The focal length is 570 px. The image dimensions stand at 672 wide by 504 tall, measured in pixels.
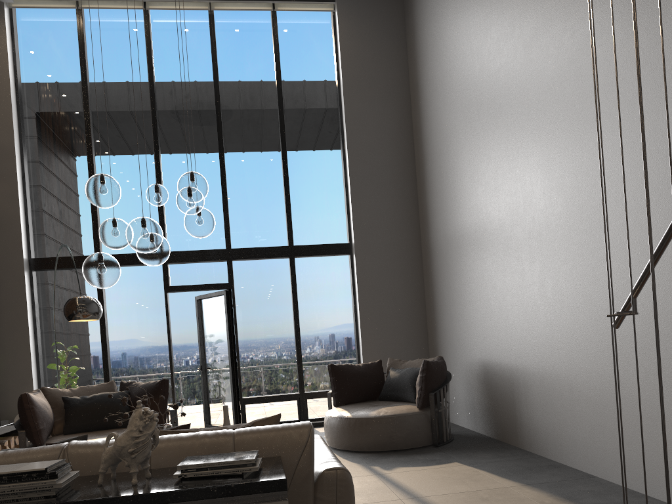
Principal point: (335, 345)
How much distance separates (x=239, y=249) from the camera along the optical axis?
7.86 m

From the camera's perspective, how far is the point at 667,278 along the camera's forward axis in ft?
11.2

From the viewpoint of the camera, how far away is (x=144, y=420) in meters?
1.98

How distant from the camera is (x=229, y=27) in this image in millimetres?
7963

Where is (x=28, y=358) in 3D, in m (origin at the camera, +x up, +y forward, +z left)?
(-0.17, 7.31, 3.91)

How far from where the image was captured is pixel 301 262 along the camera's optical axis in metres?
8.09

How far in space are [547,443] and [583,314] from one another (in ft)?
4.16

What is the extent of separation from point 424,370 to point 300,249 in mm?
3015

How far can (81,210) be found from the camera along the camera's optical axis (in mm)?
7668

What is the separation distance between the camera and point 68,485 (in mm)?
2016

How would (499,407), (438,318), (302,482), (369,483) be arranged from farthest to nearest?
1. (438,318)
2. (499,407)
3. (369,483)
4. (302,482)

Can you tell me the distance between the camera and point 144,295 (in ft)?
25.5

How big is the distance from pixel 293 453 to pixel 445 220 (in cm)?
535

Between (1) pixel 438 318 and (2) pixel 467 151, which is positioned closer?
(2) pixel 467 151

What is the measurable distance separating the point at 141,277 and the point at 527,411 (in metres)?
5.28

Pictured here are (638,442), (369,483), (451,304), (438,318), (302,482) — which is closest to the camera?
(302,482)

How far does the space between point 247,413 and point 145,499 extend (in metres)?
6.16

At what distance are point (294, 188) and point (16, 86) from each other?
12.5 feet

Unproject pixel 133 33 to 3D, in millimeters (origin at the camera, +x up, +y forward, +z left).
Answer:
(4229, 7776, 2741)

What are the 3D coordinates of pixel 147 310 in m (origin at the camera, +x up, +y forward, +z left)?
(0.48, 7.78, 2.56)

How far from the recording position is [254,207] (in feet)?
26.2

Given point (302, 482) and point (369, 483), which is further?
point (369, 483)

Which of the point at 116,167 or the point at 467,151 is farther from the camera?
the point at 116,167
